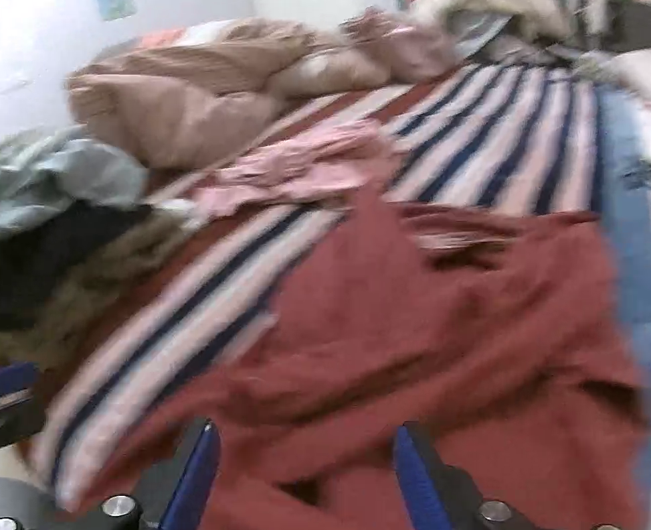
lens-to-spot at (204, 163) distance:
737 millimeters.
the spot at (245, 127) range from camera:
804 millimeters.
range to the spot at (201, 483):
84 millimeters.
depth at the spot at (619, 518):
135 millimeters.
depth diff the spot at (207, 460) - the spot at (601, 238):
-212 millimeters.
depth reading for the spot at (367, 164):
514 millimeters.
